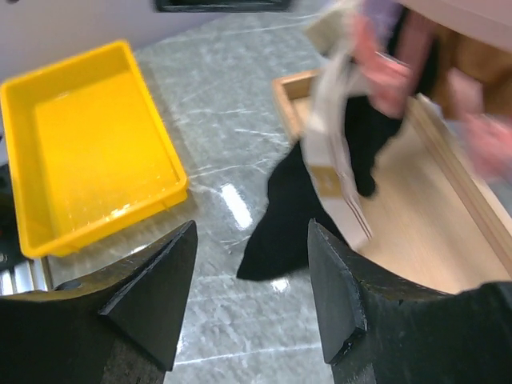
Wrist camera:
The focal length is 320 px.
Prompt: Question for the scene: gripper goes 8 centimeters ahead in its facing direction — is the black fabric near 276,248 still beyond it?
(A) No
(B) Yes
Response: B

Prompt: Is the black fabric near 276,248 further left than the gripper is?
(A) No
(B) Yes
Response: A

